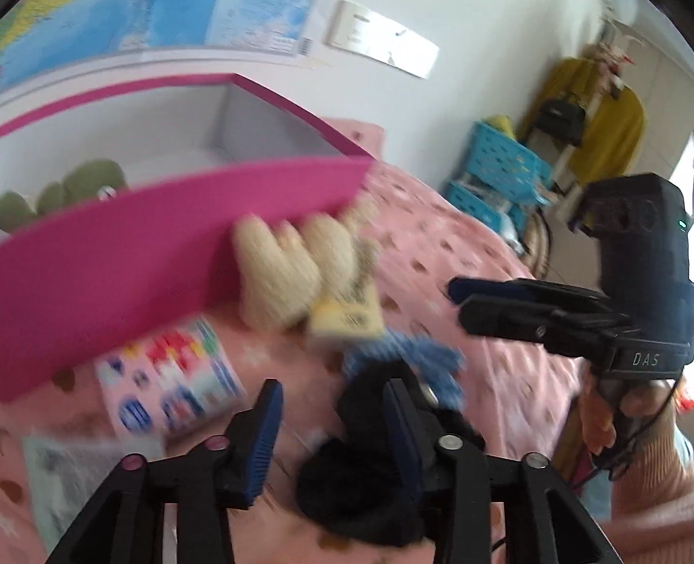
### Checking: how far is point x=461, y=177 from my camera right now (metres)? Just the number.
0.90

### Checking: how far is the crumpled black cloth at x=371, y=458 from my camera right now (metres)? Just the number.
0.11

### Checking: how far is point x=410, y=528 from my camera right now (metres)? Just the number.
0.10

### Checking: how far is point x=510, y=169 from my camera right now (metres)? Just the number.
0.71

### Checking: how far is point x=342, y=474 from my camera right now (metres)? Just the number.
0.11

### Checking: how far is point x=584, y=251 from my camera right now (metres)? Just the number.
1.13

